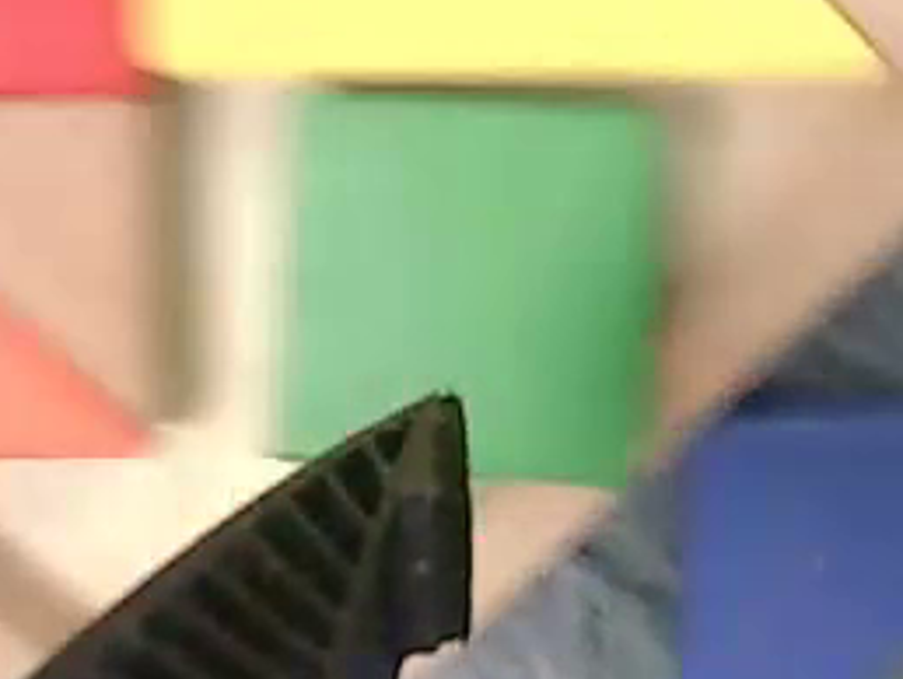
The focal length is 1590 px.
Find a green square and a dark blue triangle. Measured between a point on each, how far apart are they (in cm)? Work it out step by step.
Green square: at (474, 278), depth ≈ 15.6 cm
Dark blue triangle: at (834, 540), depth ≈ 17.1 cm
Gap in the image plane ≈ 4.8 cm
Depth gap = 17.1 - 15.6 = 1.5 cm
Straight-line distance = sqrt(gap in the image plane^2 + depth gap^2) = sqrt(4.8^2 + 1.5^2) = 5.0 cm
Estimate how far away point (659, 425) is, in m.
0.165
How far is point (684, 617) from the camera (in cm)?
17.5
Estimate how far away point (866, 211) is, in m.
0.159
